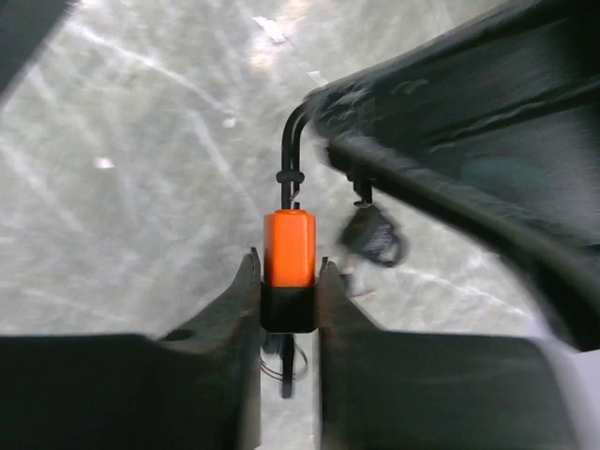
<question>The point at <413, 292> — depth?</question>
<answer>471 mm</answer>
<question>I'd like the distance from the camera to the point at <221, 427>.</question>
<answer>74 mm</answer>
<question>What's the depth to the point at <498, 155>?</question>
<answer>92 mm</answer>
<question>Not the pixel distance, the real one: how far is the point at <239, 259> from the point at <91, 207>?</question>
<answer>134 mm</answer>
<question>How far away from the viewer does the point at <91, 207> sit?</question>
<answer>293 mm</answer>
